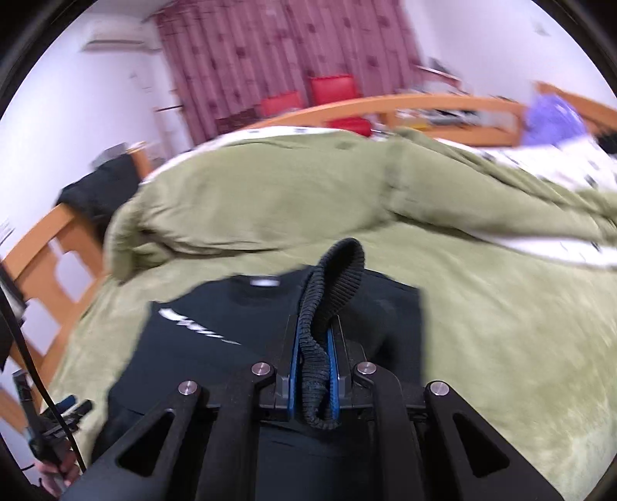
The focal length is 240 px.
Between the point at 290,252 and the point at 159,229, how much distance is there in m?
0.375

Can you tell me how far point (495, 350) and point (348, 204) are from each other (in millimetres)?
398

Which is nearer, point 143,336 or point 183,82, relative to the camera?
point 143,336

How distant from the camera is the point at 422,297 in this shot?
326 mm

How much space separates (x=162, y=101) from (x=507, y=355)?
2.912m

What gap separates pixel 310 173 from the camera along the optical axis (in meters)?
0.556

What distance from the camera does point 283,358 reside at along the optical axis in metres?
0.088

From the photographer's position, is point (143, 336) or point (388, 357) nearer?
point (388, 357)

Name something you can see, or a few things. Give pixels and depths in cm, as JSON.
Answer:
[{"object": "bedspread", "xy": [501, 347], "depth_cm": 22.3}]

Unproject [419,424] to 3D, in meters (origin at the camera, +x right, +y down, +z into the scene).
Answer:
(0.036, 0.055, 0.062)

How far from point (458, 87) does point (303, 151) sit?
1.686 meters

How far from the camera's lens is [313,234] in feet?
1.677

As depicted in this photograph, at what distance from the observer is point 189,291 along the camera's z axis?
1.543 feet

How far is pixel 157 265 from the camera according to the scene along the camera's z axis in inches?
24.98

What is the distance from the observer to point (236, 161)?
577mm

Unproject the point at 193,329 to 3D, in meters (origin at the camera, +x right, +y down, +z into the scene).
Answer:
(-0.211, 0.118, 0.369)

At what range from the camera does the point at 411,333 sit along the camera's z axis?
277mm
